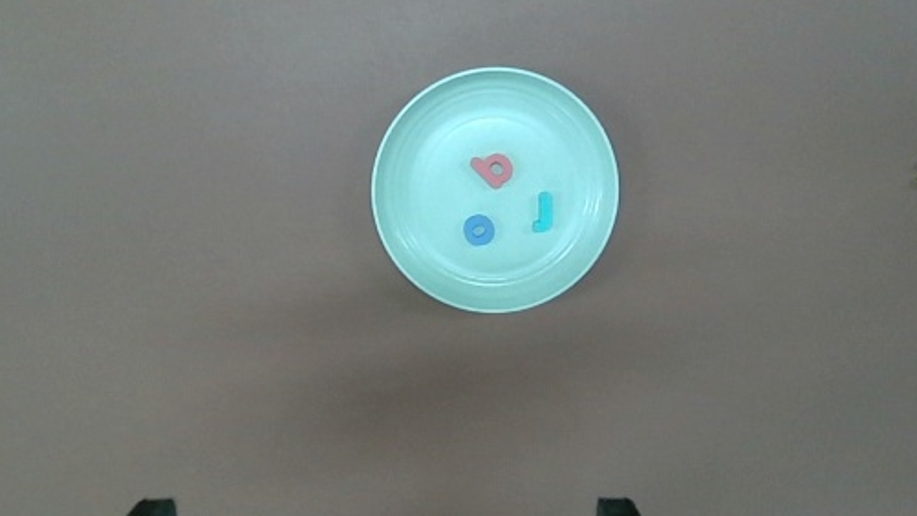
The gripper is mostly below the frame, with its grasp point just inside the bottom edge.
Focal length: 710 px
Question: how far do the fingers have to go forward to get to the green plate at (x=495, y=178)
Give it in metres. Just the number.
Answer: 0.430

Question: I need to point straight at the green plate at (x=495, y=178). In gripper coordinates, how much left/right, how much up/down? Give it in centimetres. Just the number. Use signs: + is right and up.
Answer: +6.0, +8.0

